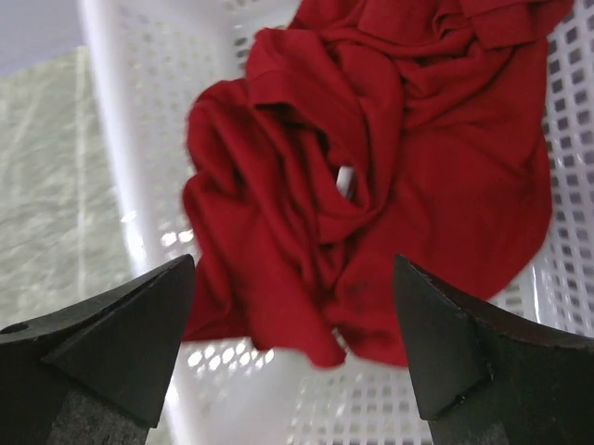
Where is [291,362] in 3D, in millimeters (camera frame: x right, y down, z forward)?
(-10, 113, 292)

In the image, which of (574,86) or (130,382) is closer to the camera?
(130,382)

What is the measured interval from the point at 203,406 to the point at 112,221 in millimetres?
195

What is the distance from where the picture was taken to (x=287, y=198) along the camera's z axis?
0.225m

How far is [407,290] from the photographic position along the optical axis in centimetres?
12.7

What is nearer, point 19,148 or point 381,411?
point 381,411

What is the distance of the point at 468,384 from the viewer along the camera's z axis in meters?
0.080

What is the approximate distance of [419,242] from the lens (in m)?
0.232

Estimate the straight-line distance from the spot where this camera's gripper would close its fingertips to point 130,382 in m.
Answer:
0.071

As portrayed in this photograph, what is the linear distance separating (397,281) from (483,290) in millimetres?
121

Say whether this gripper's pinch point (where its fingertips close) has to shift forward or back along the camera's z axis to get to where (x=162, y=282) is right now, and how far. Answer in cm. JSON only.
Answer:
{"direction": "back", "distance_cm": 3.0}

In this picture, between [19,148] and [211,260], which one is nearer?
[211,260]

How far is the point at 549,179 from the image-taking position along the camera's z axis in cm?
21.4

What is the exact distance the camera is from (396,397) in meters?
0.257

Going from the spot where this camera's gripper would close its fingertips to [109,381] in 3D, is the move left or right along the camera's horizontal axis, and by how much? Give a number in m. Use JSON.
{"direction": "left", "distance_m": 0.042}

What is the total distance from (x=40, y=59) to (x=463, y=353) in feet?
1.366

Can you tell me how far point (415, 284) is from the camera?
0.118m

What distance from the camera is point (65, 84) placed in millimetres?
331

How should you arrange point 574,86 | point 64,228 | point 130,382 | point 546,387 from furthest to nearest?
point 64,228
point 574,86
point 130,382
point 546,387

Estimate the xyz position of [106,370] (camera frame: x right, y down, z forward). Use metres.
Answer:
(-0.047, 0.036, 0.086)

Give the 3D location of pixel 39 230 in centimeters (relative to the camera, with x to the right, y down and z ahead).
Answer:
(-25.8, 0.9, 35.0)

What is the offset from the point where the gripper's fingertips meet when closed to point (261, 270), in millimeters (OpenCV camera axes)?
(-21, 12, 74)

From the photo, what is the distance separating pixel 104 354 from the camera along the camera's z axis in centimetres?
8.5

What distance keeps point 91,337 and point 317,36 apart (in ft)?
0.686

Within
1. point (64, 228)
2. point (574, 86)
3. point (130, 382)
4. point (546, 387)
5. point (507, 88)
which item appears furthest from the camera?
point (64, 228)

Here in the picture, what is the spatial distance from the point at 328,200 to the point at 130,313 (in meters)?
0.146

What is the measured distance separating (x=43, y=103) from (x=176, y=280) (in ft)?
1.036
